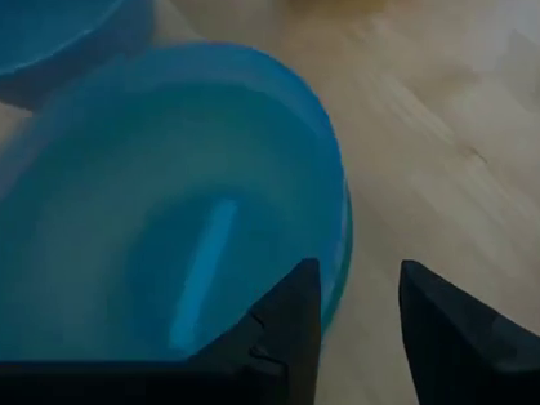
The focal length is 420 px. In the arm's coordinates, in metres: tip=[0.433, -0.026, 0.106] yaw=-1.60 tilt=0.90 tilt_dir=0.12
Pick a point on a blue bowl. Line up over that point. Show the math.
Blue bowl: pixel (22, 30)
Going straight down, the gripper lands at: (379, 356)
Offset right in the image ~ -0.250 m
Offset up in the image ~ 0.236 m
Image right, in the arm's axes = (cos(yaw), sin(yaw)) = (cos(-1.60), sin(-1.60)) = (-0.029, -1.000)
Image up, in the arm's axes = (-sin(yaw), cos(yaw)) = (1.000, -0.029)
Move = offset right * image right + offset up * image up = -0.250 * (-0.029, -1.000) + 0.236 * (1.000, -0.029) = (0.243, 0.243) m
Target = tip + move = (0.433, -0.026) + (0.243, 0.243) = (0.676, 0.217) m
Length of the move = sqrt(0.243**2 + 0.243**2) = 0.344 m
Lined up to begin with (within 0.02 m)? 0.344 >= 0.02, so no
